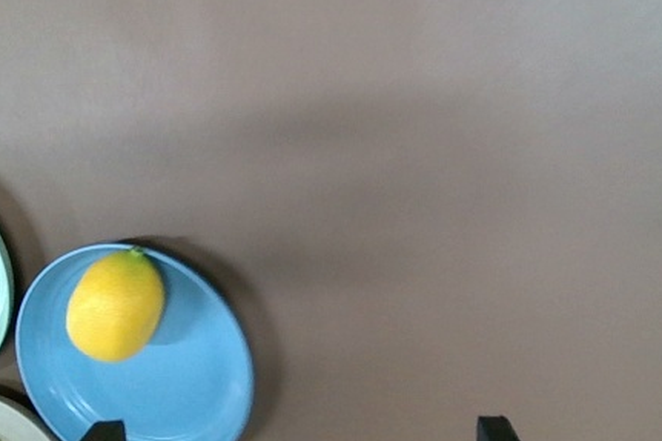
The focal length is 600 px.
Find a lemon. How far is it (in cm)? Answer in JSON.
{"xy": [115, 303], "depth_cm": 41.7}
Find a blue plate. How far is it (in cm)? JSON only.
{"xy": [180, 395], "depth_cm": 48.0}
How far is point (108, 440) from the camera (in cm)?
13.7
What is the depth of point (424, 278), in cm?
43.3
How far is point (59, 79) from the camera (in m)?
0.454
